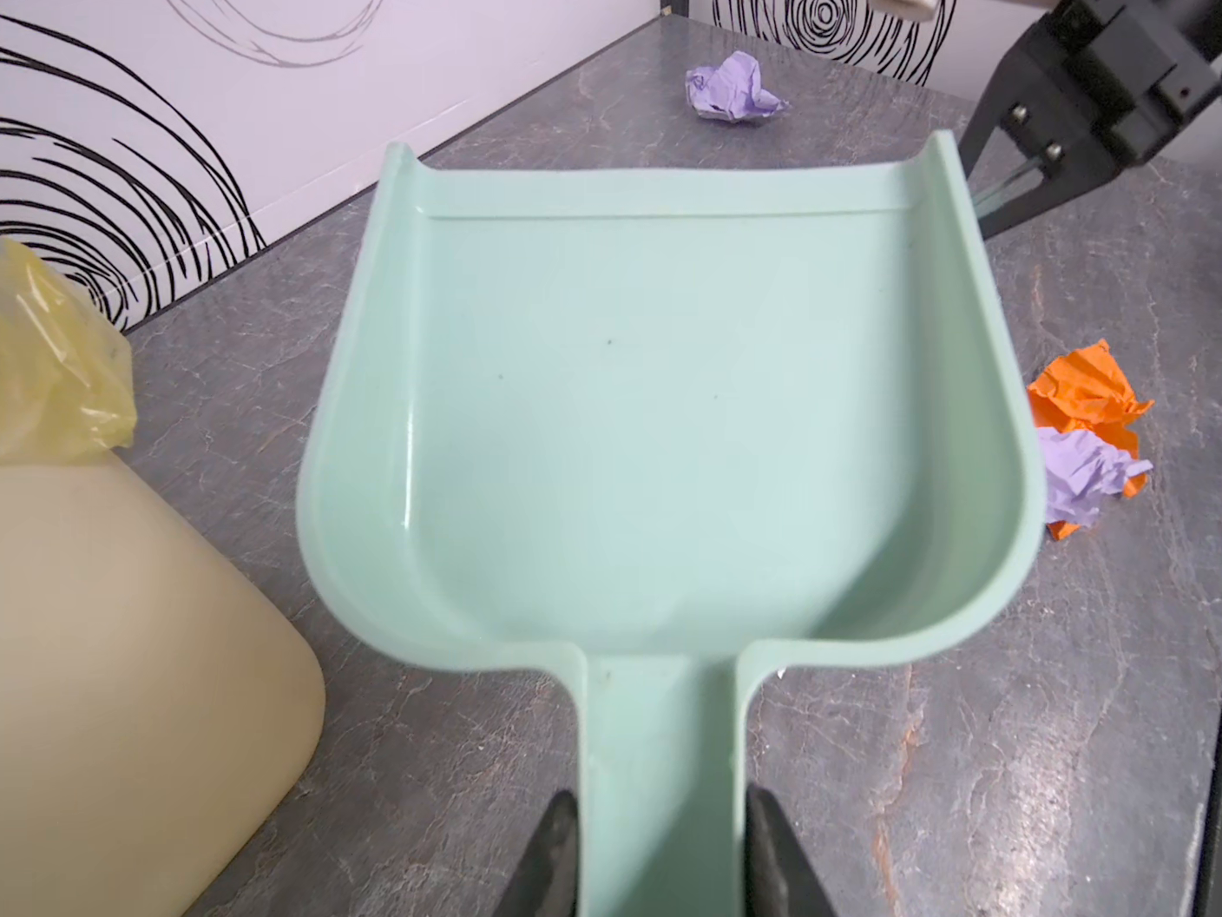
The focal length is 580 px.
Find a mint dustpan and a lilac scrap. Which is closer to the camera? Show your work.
Mint dustpan: pixel (673, 463), depth ≈ 13.8 cm
Lilac scrap: pixel (725, 90), depth ≈ 59.0 cm
Depths: 13.8 < 59.0
Closer to the camera: mint dustpan
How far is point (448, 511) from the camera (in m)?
0.14
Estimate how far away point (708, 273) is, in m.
0.15
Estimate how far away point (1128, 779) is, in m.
0.27
